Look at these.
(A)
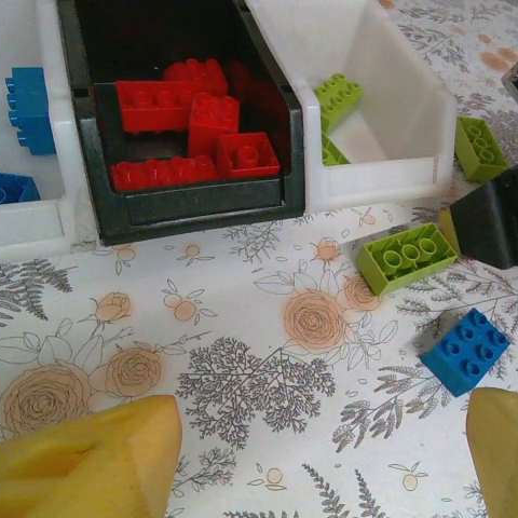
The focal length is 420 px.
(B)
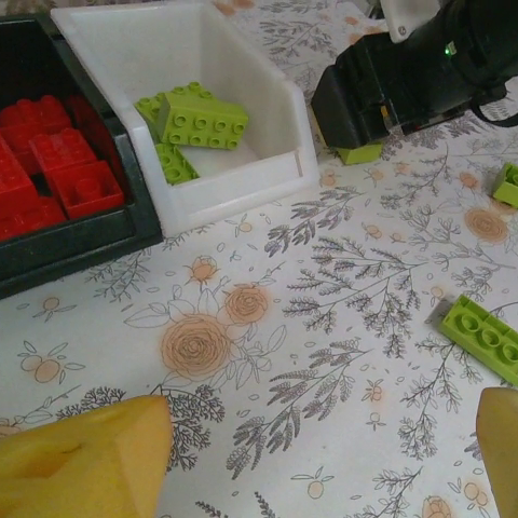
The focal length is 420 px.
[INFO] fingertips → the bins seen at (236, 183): 20.9 cm
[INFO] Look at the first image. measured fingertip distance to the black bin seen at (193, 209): 17.6 cm
